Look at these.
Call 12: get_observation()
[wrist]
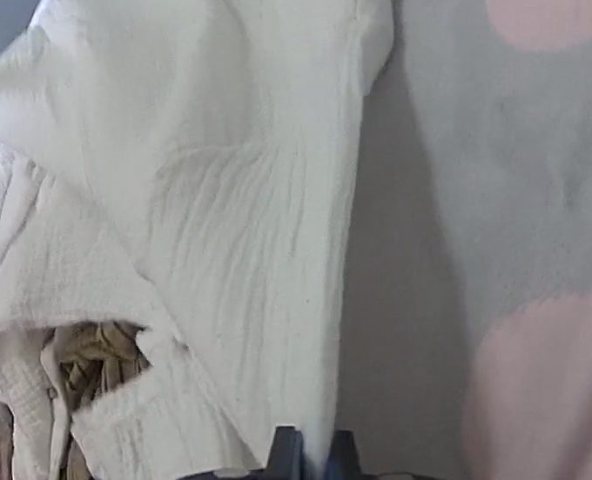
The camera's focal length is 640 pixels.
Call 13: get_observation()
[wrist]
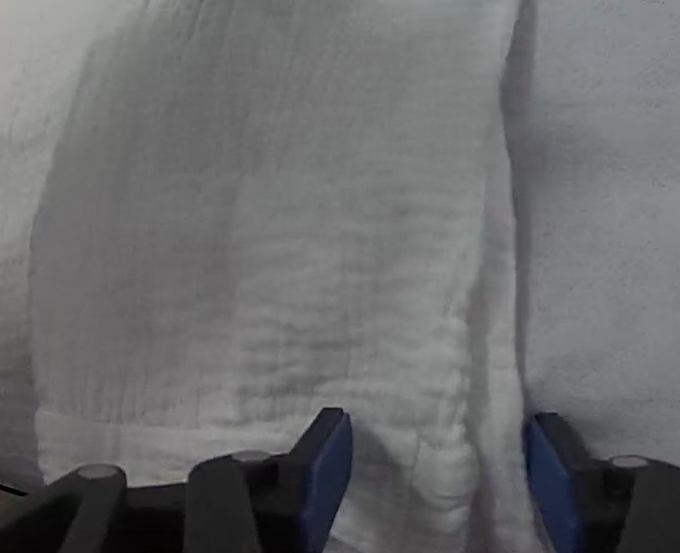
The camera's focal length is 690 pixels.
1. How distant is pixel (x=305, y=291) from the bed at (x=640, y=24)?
Approx. 12.2cm
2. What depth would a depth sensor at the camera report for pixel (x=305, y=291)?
Approx. 18.9cm
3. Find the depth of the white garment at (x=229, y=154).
Approx. 21.5cm
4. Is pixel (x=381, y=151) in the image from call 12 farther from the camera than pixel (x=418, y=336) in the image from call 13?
Yes
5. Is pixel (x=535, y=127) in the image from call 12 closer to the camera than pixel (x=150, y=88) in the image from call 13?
Yes
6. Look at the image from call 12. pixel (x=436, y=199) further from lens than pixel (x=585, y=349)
Yes
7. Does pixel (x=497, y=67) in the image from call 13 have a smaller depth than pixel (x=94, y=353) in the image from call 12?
Yes
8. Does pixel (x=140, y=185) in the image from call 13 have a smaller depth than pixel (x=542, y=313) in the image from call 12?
No
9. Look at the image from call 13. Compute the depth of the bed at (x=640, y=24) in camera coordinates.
Approx. 18.0cm
